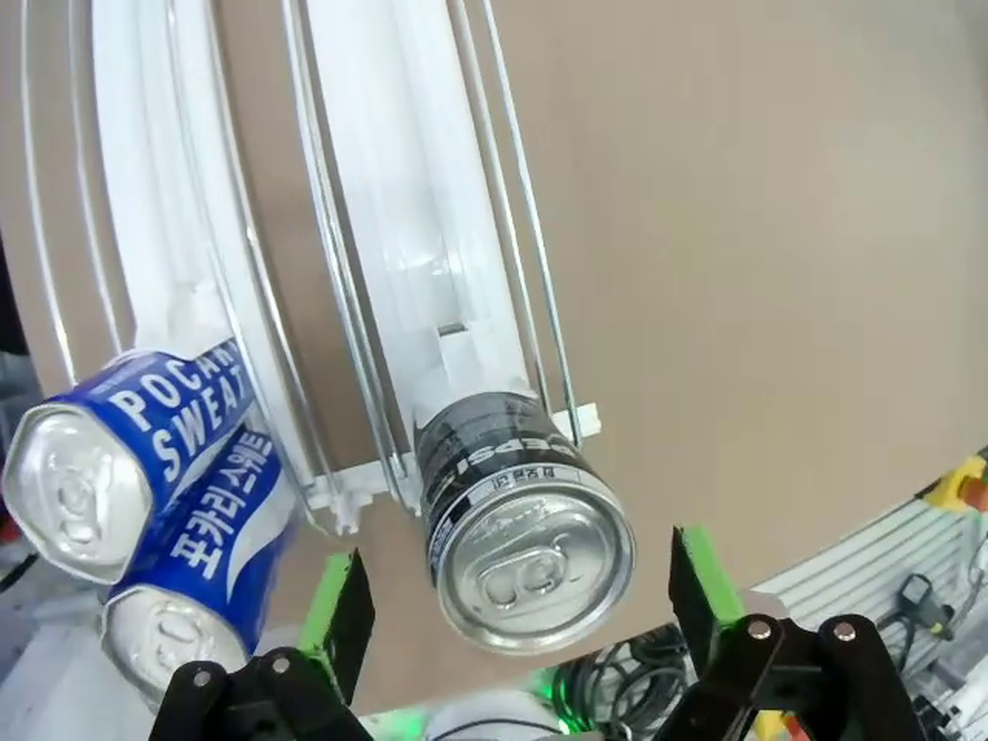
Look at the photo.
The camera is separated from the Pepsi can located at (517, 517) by 0.14 m.
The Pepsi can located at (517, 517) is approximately 0.05 m in width.
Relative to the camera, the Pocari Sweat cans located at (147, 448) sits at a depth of 0.13 m.
